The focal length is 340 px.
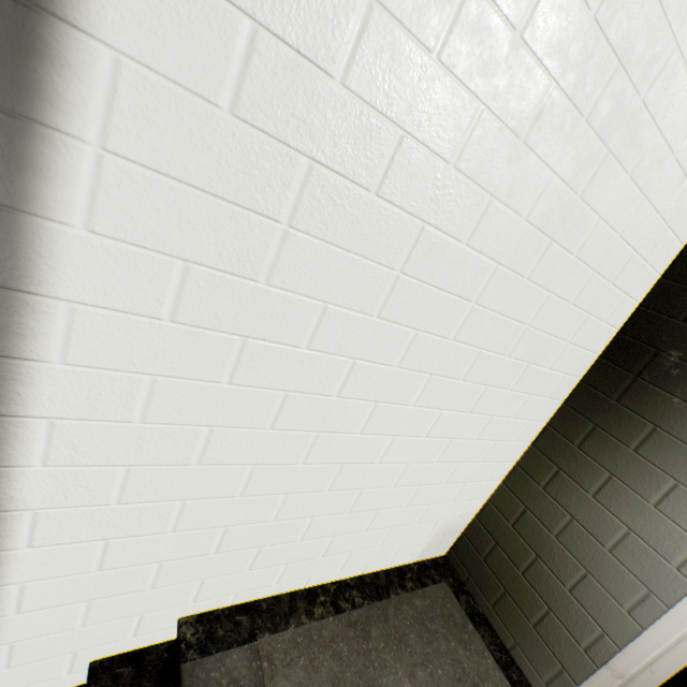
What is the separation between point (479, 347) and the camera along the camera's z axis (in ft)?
4.85

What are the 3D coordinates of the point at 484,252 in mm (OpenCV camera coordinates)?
(500, -322, 1218)

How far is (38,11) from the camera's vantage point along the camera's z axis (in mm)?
552

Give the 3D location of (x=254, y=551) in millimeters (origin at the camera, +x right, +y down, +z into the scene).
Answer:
(-396, 928, 1534)

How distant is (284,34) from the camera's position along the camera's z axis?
69 centimetres

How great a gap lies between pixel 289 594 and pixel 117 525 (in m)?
1.11

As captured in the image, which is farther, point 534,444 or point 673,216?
point 534,444

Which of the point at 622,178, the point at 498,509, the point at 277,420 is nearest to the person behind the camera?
the point at 277,420

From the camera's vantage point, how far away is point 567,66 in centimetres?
99

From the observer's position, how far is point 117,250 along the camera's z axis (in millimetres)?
758

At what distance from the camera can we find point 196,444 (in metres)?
1.11

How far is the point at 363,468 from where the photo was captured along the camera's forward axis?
157 centimetres

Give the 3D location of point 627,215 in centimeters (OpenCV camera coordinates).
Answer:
(120, -54, 145)

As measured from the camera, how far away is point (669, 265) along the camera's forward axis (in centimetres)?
180

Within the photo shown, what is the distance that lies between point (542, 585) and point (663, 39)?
2.55m

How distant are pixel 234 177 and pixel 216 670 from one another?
188 centimetres

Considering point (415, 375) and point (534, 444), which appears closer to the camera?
point (415, 375)

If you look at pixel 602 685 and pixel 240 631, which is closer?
pixel 240 631

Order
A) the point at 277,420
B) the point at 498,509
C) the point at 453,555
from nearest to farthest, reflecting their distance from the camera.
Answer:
the point at 277,420
the point at 498,509
the point at 453,555

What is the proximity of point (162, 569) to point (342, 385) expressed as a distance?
1014 millimetres

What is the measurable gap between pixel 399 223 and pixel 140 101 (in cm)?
67

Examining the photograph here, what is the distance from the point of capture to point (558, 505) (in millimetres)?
2012

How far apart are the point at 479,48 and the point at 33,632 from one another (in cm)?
231
